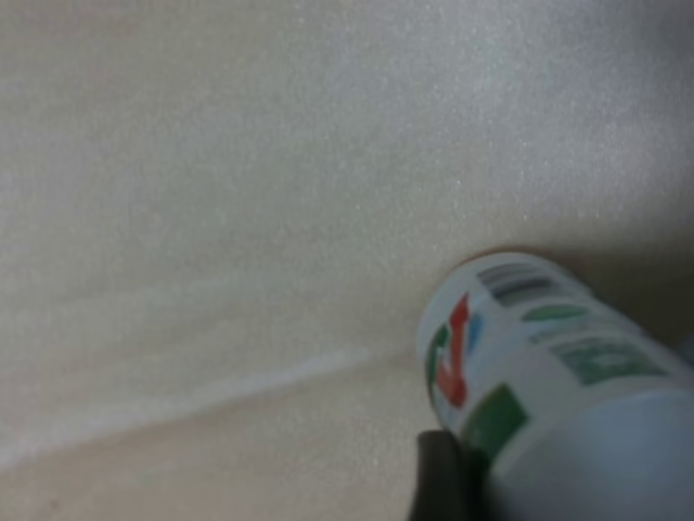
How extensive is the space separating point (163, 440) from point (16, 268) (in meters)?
0.066

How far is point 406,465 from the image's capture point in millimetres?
210

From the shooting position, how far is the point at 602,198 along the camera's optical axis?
190 millimetres

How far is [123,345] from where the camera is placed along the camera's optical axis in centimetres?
19.5

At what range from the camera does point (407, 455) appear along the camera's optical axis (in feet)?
0.685

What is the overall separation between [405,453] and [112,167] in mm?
122

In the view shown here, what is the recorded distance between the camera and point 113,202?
184 millimetres

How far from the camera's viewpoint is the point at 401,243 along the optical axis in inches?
7.51

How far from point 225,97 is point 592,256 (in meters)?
0.115

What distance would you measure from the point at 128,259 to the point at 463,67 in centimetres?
10.8

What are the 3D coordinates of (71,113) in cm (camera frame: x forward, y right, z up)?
(17.7, -7.5, 4.0)

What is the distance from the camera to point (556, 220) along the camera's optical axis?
0.191m

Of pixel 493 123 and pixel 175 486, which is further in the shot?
pixel 175 486

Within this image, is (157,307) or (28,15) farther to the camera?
(157,307)

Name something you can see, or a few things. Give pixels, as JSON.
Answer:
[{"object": "bottle", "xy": [542, 370]}]

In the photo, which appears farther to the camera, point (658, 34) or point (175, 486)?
point (175, 486)

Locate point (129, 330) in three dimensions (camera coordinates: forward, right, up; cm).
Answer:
(19.4, -6.5, -1.9)

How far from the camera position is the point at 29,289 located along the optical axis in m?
0.189
